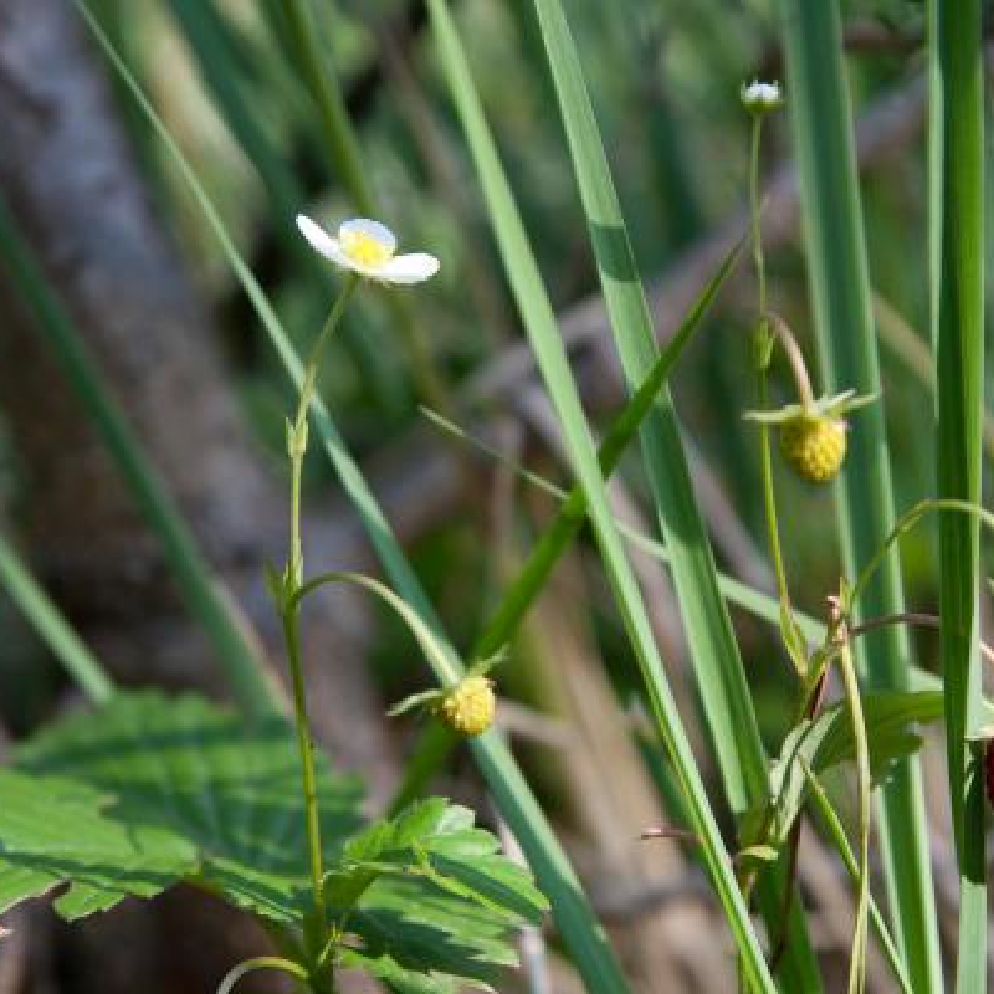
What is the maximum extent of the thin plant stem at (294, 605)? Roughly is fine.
71mm.
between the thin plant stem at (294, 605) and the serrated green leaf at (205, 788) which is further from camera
The serrated green leaf.
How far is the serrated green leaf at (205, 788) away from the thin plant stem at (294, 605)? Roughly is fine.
96mm.
